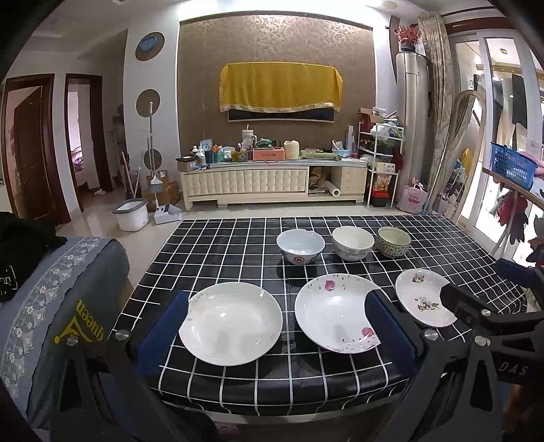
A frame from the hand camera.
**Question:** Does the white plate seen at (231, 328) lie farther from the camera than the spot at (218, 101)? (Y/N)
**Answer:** N.

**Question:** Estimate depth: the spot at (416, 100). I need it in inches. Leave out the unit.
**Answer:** 55.4

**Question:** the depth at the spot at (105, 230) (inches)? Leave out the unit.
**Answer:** 60.2

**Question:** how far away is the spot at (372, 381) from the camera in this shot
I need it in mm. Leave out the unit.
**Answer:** 228

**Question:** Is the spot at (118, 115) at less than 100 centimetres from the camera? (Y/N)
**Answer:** N.

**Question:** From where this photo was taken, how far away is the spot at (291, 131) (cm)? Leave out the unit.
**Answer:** 190.3

